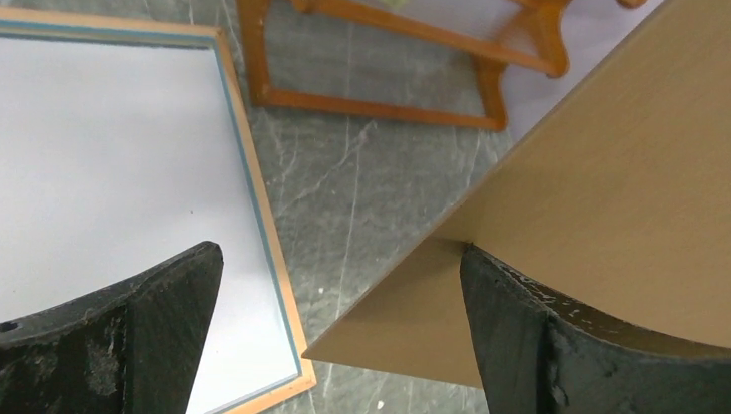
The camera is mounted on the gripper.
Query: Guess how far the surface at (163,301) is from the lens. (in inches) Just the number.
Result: 4.1
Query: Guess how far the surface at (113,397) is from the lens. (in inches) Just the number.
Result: 3.3
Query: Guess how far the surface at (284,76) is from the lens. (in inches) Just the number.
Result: 22.9
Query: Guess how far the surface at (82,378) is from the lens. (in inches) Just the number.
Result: 2.9
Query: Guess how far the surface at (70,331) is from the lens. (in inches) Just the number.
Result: 2.8
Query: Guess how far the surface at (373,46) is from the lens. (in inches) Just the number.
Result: 27.5
